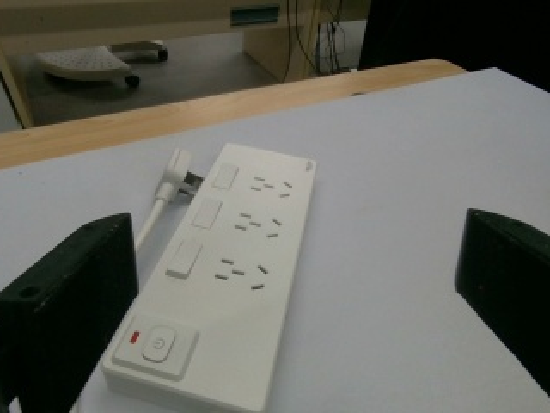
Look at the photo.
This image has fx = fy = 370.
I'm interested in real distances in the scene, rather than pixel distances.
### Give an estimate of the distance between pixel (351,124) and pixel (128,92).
1.477m.

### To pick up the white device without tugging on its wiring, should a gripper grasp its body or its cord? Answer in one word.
Body

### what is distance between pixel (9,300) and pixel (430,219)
0.323m.

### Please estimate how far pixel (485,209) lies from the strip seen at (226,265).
0.251m.

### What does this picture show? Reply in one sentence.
A white power strip with three outlets, switches and its cord lies on a pale tabletop between two black gripper jaws.

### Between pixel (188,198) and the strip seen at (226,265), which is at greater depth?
Pixel (188,198).

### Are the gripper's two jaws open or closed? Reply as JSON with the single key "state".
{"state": "open"}

